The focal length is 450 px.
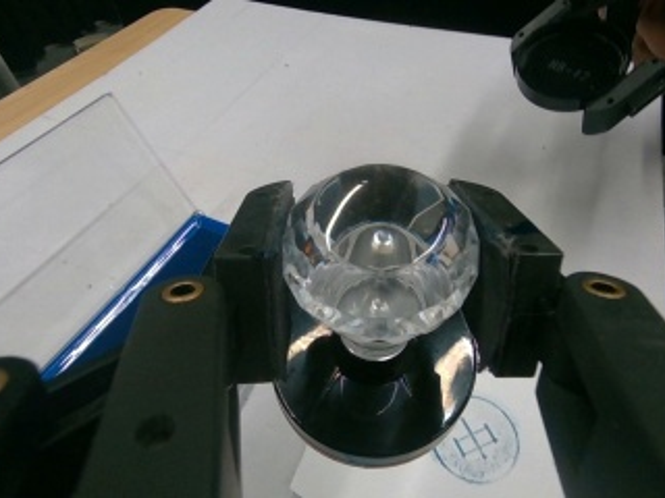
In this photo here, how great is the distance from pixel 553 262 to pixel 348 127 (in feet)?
1.025

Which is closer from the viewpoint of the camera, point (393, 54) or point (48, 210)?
point (48, 210)

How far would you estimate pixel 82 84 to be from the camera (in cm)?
45.8

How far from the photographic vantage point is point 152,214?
0.281 metres

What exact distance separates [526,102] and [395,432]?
1.190 feet

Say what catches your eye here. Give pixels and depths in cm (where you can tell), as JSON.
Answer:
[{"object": "cap", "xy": [570, 65], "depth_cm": 23.6}, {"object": "clear faceted knob", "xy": [379, 243]}]

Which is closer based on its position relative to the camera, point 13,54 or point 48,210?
point 48,210

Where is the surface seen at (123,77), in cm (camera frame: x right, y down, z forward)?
(-20.2, -16.6, 44.2)

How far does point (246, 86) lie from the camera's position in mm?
423

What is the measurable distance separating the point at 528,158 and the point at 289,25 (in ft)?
1.027

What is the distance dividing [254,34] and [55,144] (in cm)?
33.0

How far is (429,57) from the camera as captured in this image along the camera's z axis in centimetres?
44.1

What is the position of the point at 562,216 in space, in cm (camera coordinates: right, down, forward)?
(15.2, -2.1, 29.3)

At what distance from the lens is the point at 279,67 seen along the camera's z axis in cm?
44.1

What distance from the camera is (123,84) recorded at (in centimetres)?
43.4

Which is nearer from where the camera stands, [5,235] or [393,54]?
[5,235]

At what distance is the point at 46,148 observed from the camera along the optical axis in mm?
220

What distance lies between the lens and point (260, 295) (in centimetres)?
8.1
